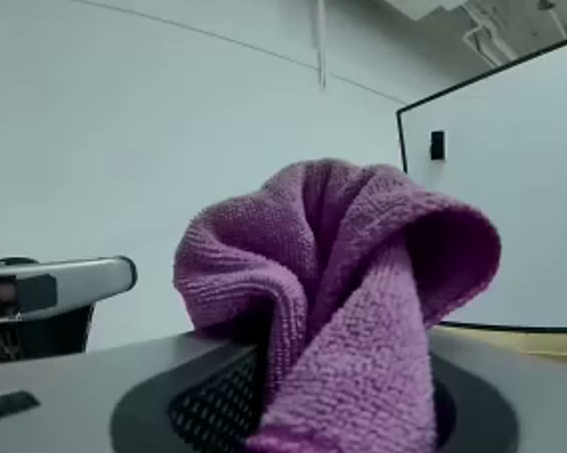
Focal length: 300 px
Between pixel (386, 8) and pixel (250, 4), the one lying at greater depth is pixel (386, 8).
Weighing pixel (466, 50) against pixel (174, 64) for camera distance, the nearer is pixel (174, 64).
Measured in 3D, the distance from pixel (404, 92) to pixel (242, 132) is 1.4 m.
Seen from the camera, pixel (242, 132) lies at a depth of 1.3 m.
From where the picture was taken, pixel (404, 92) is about 1.9 m away.
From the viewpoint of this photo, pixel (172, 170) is 1.1 m away.
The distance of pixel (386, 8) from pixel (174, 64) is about 1.9 m.
